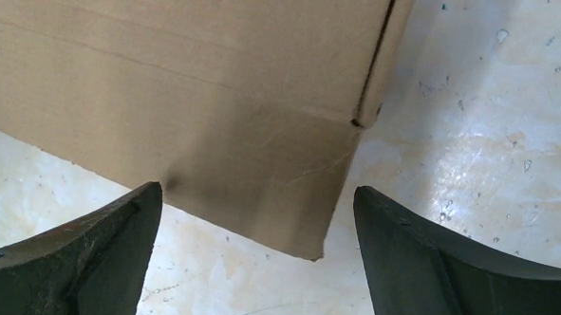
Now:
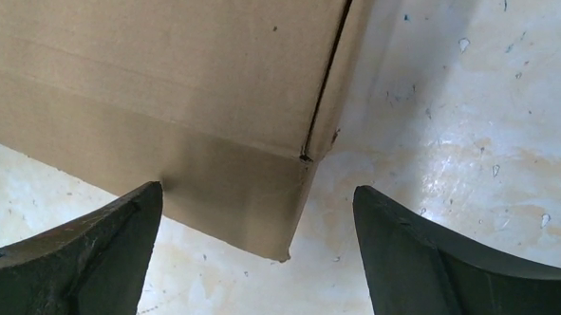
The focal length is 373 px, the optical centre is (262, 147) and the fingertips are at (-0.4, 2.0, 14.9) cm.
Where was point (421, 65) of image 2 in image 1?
[457, 56]
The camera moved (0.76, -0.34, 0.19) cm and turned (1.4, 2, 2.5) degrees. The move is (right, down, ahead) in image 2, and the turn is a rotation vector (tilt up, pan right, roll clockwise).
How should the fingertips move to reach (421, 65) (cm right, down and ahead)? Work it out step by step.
Same point in image 1: (457, 56)
Lens distortion: small
With the camera's turn undone = (457, 56) rotated by (-1.4, -2, -2.5) degrees = (436, 59)
Disparity in x = 436 - 421 = 15 px
Pixels from centre = 436 - 262 = 174 px
Depth = (focal length * move right - pixels from centre * move ahead) / disparity = (373 * 0.76 - 174 * 0.19) / 15 = (283.48 - 33.06) / 15 = 250.42 / 15 = 16.7 cm
Right of the camera = (x - centre x) * depth / focal length = (421 - 262) * 16.7 / 373 = 7.1 cm
Down from the camera = (y - centre y) * depth / focal length = (65 - 147) * 16.7 / 373 = -3.7 cm
Offset = (right, down, depth) - fingertips = (7.1, -3.7, 16.7) - (-0.4, 2.0, 14.9) = (7.5, -5.7, 1.8) cm
Is that point where the fingertips would close? no
